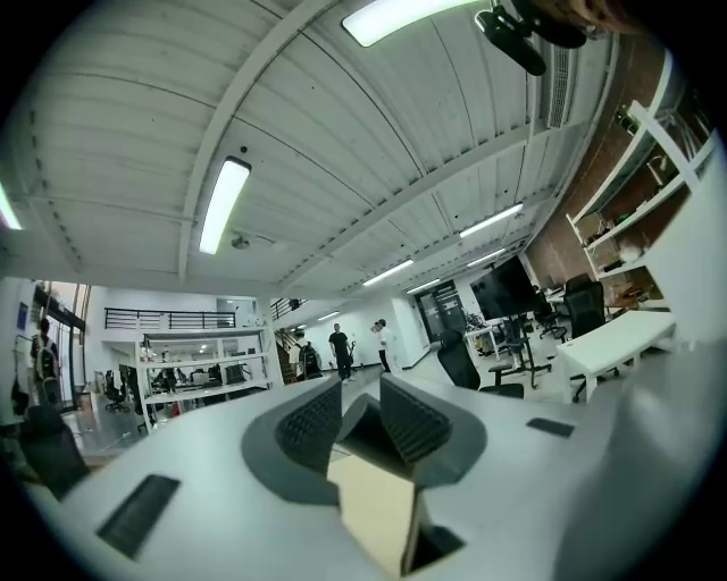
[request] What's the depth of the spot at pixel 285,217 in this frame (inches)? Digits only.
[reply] 77.4
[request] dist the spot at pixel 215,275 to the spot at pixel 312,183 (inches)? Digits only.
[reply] 96.2
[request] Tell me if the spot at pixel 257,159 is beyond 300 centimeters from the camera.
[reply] No.
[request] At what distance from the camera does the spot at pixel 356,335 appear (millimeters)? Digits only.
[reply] 5720
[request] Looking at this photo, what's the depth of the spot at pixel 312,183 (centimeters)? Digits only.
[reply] 161.9
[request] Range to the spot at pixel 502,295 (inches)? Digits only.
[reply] 82.5
